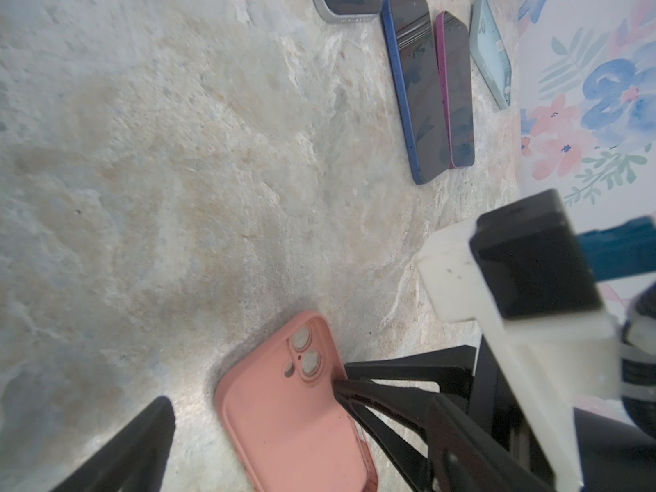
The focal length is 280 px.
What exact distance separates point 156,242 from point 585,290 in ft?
0.48

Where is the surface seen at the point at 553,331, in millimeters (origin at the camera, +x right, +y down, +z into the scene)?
(68, 24, 91)

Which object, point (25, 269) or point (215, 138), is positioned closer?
point (25, 269)

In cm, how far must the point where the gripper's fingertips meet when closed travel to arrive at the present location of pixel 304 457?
9.9

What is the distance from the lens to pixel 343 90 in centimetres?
19.9

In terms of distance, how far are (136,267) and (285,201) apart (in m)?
0.08

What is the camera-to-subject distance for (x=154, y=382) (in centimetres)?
10.7

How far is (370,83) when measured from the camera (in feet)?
0.73

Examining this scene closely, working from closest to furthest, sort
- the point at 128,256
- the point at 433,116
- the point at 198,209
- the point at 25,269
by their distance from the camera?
the point at 25,269 → the point at 128,256 → the point at 198,209 → the point at 433,116

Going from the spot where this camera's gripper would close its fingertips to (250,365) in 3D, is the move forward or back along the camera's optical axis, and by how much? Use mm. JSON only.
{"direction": "forward", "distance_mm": 41}

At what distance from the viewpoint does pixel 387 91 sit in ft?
0.79

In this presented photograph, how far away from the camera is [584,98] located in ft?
1.84

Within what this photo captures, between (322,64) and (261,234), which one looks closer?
(261,234)

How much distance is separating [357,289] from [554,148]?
0.61 meters

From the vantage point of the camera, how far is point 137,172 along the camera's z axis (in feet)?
0.35

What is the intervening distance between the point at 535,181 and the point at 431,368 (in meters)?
0.61

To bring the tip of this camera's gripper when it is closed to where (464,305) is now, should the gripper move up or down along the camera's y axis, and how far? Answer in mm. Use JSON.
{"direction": "up", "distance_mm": 34}

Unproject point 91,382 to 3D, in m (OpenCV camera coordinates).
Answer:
(-0.088, 0.047, 0.092)

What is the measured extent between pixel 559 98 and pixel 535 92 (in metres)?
0.04

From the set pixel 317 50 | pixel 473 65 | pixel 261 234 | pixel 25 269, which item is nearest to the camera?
pixel 25 269

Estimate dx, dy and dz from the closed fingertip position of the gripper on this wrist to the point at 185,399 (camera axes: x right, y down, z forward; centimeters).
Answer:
(-5.4, 1.1, 2.4)

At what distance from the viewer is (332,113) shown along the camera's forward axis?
19.0 cm

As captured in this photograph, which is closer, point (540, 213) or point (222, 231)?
point (540, 213)

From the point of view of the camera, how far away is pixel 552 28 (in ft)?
1.93

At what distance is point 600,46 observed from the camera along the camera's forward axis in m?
0.55

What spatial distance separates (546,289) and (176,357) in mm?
137

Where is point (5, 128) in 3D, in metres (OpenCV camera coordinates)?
(-0.104, -0.036, 0.079)
